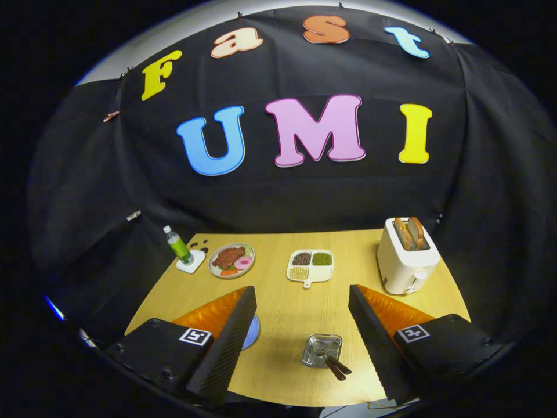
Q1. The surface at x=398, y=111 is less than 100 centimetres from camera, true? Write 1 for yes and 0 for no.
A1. 1

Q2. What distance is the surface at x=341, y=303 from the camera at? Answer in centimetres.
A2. 45.2 centimetres.

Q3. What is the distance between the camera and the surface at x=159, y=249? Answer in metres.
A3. The surface at x=159, y=249 sits about 1.025 metres away.

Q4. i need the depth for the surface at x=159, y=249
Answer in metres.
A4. Around 1.019 metres.

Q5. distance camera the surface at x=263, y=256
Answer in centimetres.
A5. Looks like 74.5 centimetres.

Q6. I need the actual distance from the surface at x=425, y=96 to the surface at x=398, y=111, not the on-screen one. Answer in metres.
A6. Estimated: 0.180 metres.

